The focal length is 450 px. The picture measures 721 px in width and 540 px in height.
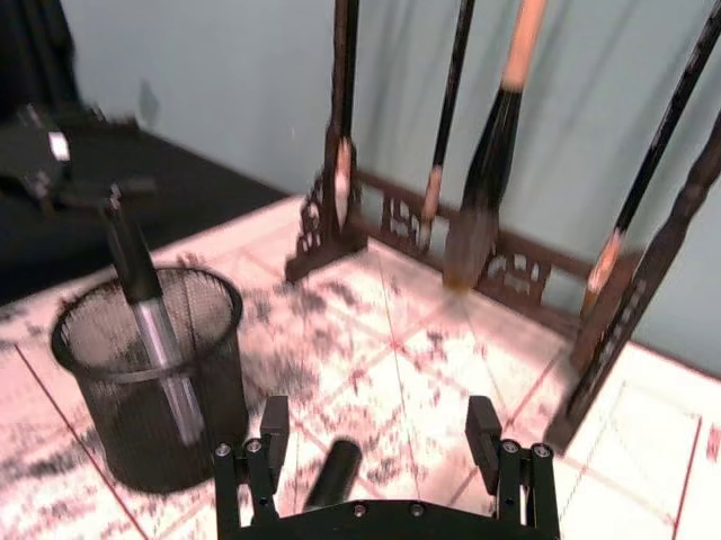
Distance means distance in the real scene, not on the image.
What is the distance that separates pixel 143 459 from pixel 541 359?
28.1 cm

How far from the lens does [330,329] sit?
35.8cm

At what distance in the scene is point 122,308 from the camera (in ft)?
0.817

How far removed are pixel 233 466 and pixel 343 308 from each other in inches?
9.66

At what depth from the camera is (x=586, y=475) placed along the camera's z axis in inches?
10.36

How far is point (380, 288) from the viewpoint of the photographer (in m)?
0.409

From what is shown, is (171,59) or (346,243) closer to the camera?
(346,243)

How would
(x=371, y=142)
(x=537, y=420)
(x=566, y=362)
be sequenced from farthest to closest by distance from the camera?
(x=371, y=142) → (x=566, y=362) → (x=537, y=420)

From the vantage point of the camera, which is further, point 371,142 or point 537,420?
point 371,142

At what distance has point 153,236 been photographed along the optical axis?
0.461 m

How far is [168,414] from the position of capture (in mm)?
209

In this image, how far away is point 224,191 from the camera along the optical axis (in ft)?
1.852

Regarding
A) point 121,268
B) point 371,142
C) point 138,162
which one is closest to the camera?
point 121,268

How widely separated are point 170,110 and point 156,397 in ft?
2.015

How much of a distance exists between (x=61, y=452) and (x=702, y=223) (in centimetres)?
44.5

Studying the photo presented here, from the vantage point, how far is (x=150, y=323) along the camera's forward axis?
233mm

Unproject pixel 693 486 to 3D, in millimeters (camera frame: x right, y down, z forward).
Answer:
(198, 128, 260)

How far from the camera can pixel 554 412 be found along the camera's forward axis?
0.302 meters

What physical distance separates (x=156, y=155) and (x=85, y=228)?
0.760ft

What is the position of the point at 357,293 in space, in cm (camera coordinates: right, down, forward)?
(0.0, 2.1, 40.2)

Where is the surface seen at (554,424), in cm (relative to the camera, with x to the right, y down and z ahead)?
(12.1, 9.5, 27.2)
